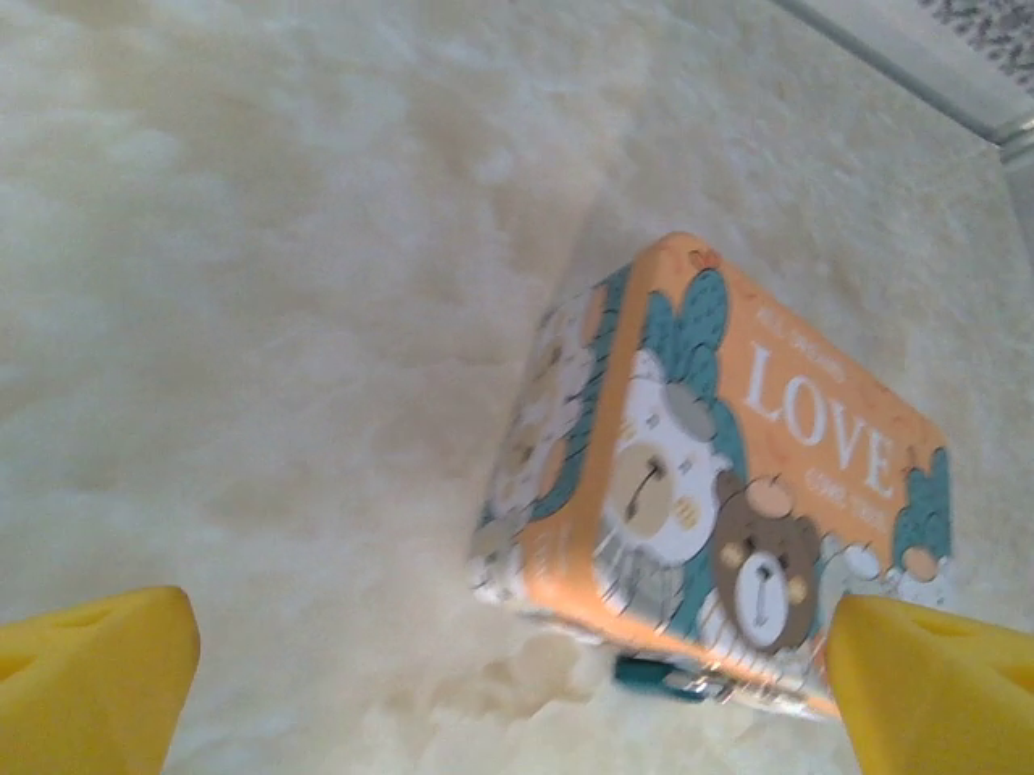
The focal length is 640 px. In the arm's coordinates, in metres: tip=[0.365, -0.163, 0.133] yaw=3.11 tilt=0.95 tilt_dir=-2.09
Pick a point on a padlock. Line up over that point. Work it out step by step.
Padlock: pixel (664, 675)
Spot straight below the gripper: (291, 619)
Error right in the picture: about 0.124 m
Error up in the picture: about -0.018 m
Picture right, in the arm's axes = (cos(yaw), sin(yaw)) = (cos(3.11), sin(3.11)) = (-1.000, 0.032)
Picture up, in the arm's axes = (-sin(yaw), cos(yaw)) = (-0.032, -1.000)
Move = error right * picture right + error up * picture up = 0.124 * (-1.000, 0.032) + (-0.018) * (-0.032, -1.000) = (-0.123, 0.022) m
New position = tip + move = (0.365, -0.163) + (-0.123, 0.022) = (0.242, -0.141) m
Length of the move = sqrt((-0.123)^2 + 0.022^2) = 0.125 m
Lined up to begin with (within 0.02 m)? 0.125 >= 0.02, so no
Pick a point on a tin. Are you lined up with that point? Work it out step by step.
Tin: pixel (729, 470)
Spot straight below the gripper: (291, 619)
Error right in the picture: about 0.107 m
Error up in the picture: about 0.044 m
Picture right, in the arm's axes = (cos(yaw), sin(yaw)) = (cos(3.11), sin(3.11)) = (-1.000, 0.032)
Picture up, in the arm's axes = (-sin(yaw), cos(yaw)) = (-0.032, -1.000)
Move = error right * picture right + error up * picture up = 0.107 * (-1.000, 0.032) + 0.044 * (-0.032, -1.000) = (-0.108, -0.041) m
New position = tip + move = (0.365, -0.163) + (-0.108, -0.041) = (0.257, -0.204) m
Length of the move = sqrt((-0.108)^2 + (-0.041)^2) = 0.116 m
Lined up (within 0.02 m)? 0.116 >= 0.02, so no
